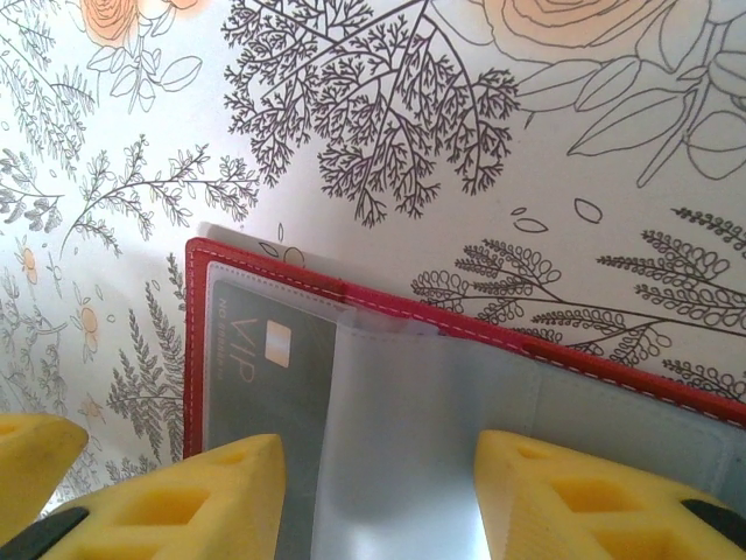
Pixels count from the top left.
Q1. On which side should I place a label so it stays clear of the red card holder near (203, 251), right or left?
A1. right

Q2. Suppose the left side of the image were blacked out. Would the part of the red card holder near (203, 251) be hidden?
A2. yes

